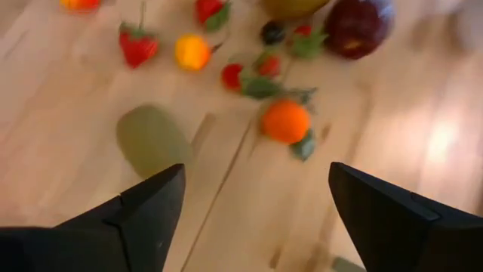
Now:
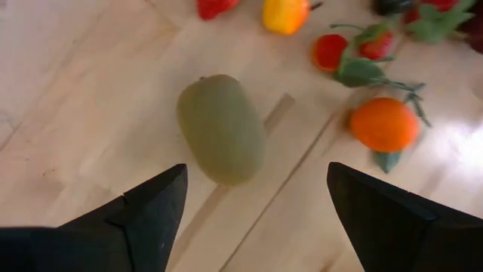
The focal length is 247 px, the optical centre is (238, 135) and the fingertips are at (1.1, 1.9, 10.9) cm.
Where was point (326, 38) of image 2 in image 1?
[228, 67]
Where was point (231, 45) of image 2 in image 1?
[157, 84]
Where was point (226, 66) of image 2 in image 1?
[156, 99]
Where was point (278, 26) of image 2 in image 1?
[189, 64]
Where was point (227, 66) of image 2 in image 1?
[157, 100]
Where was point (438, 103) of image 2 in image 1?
[333, 100]
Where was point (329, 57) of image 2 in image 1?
[233, 80]
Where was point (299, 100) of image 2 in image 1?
[219, 115]
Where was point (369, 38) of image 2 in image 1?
[260, 62]
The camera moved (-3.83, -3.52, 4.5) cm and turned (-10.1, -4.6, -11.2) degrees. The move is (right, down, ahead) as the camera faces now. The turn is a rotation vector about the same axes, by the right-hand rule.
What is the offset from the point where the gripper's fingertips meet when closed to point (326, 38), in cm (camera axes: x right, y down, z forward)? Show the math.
In image 1: (228, 67)
Lens distortion: small
With the camera's turn undone = (228, 67) rotated by (10.1, 4.6, 11.2) degrees = (267, 19)
Parallax in x = 267 − 326 = -59 px
Pixels from centre = 267 − 238 = 29 px
Depth = (focal length × move right − pixels from centre × move ahead) / parallax = (247 × (-3.83) − 29 × 4.5) / (-59) = (-946.01 − 130.5) / (-59) = -1076.51 / (-59) = 18.2 cm
Right of the camera = (x − centre x) × depth / focal length = (326 − 238) × 18.2 / 247 = 6.5 cm
Down from the camera = (y − centre y) × depth / focal length = (38 − 135) × 18.2 / 247 = -7.1 cm
From the fingertips = (right, down, depth) − fingertips = (6.5, -7.1, 18.2) − (1.1, 1.9, 10.9) = (5.4, -9.0, 7.3) cm
If I closed now, would that point be between the fingertips? no
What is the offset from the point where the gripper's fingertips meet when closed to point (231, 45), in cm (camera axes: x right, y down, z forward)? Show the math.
In image 1: (157, 84)
Lens distortion: small
With the camera's turn undone = (157, 84) rotated by (10.1, 4.6, 11.2) degrees = (190, 25)
Parallax in x = 190 − 231 = -41 px
Pixels from centre = 190 − 238 = -48 px
Depth = (focal length × move right − pixels from centre × move ahead) / parallax = (247 × (-3.83) − (-48) × 4.5) / (-41) = (-946.01 − (-216)) / (-41) = -730.01 / (-41) = 17.8 cm
Right of the camera = (x − centre x) × depth / focal length = (231 − 238) × 17.8 / 247 = -0.5 cm
Down from the camera = (y − centre y) × depth / focal length = (45 − 135) × 17.8 / 247 = -6.5 cm
From the fingertips = (right, down, depth) − fingertips = (-0.5, -6.5, 17.8) − (1.1, 1.9, 10.9) = (-1.6, -8.4, 6.9) cm
If I closed now, would that point be between the fingertips? no
